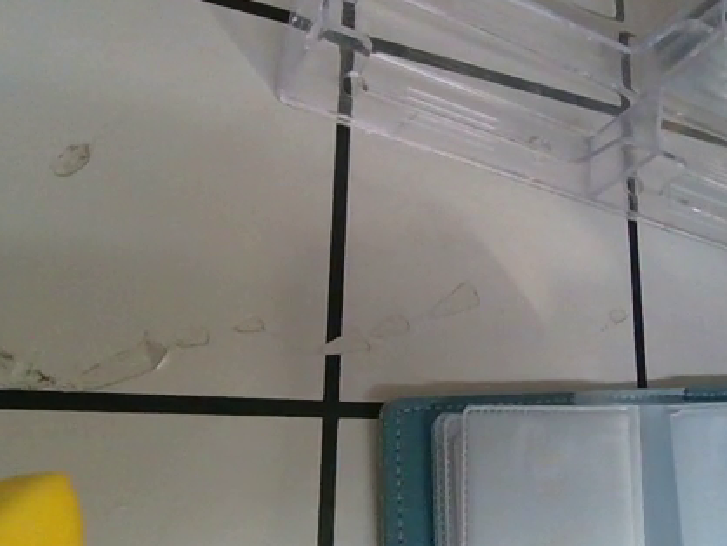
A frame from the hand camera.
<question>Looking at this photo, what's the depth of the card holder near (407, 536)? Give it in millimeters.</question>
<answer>163 mm.</answer>
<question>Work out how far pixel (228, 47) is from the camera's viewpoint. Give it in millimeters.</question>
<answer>Roughly 172 mm from the viewpoint.</answer>
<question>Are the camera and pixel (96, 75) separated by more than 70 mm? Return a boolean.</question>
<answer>True</answer>
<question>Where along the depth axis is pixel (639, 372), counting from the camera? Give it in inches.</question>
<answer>About 8.1 in.</answer>
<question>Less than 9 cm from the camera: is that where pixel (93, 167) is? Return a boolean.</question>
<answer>False</answer>
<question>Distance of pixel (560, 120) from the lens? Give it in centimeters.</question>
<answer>About 21.1 cm.</answer>
